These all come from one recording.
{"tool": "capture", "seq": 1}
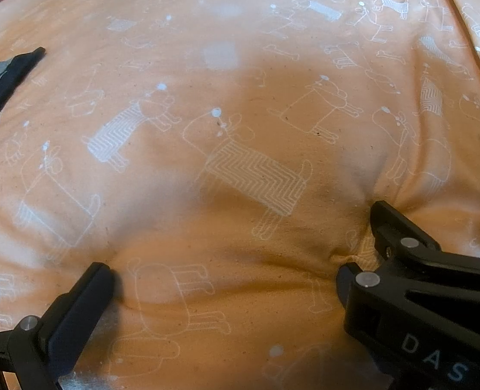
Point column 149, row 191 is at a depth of 0.138 metres.
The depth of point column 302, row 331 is 0.104 metres.
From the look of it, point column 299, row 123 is 0.150 metres from the camera.
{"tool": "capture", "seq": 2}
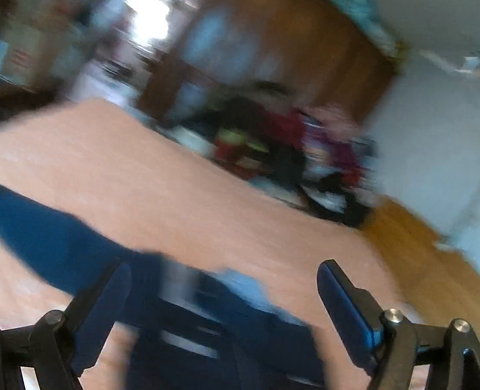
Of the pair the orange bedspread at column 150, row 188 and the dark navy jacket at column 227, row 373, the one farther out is the orange bedspread.
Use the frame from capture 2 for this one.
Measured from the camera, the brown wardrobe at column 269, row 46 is 2.245 metres away.
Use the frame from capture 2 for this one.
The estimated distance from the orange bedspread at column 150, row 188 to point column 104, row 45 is 2.038 metres.
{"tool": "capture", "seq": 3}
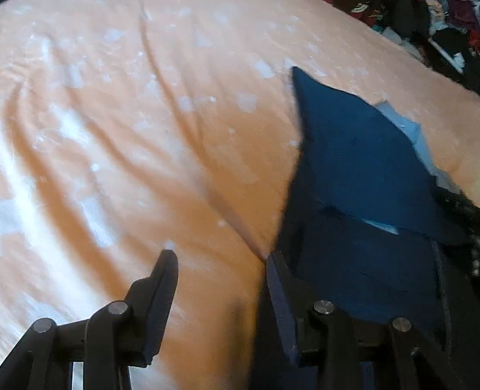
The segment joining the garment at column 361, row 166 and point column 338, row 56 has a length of 0.403 metres.
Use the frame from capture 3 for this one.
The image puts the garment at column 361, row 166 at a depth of 0.313 metres.
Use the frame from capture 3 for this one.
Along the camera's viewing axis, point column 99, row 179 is 0.176 metres out.
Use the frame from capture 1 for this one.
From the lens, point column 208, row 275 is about 0.118 metres away.
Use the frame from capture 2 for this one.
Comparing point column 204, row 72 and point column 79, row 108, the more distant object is point column 204, row 72.
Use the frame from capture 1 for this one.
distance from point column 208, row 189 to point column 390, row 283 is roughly 0.095 metres
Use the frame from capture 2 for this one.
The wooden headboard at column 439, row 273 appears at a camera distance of 1.216 metres.
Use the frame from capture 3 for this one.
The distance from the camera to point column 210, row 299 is 0.167 metres.
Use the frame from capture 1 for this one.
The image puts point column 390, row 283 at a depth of 0.070 metres.
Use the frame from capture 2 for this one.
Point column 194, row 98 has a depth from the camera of 2.369 metres.
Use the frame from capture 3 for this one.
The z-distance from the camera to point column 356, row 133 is 0.351 metres.
